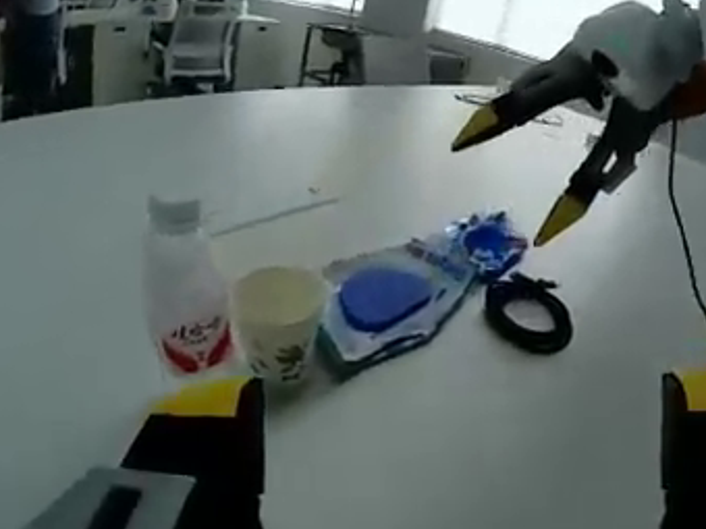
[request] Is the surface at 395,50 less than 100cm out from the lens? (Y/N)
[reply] N
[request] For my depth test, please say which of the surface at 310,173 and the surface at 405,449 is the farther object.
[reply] the surface at 310,173
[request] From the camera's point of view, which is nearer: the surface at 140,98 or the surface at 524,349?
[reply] the surface at 524,349
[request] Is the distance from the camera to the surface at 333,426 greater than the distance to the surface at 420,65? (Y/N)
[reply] N
